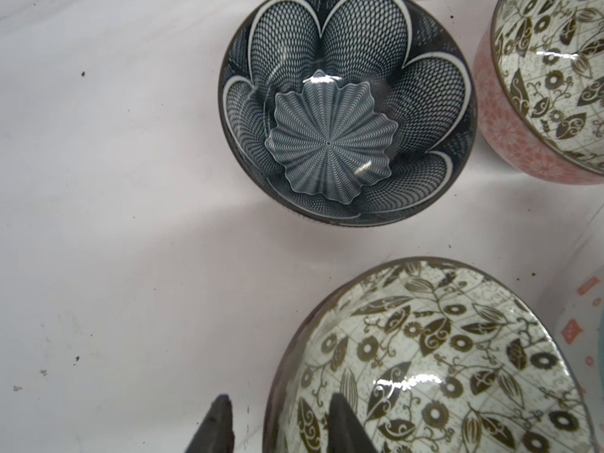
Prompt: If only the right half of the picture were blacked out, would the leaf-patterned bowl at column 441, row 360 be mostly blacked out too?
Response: Yes

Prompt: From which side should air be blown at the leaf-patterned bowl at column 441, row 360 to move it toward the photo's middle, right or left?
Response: Right

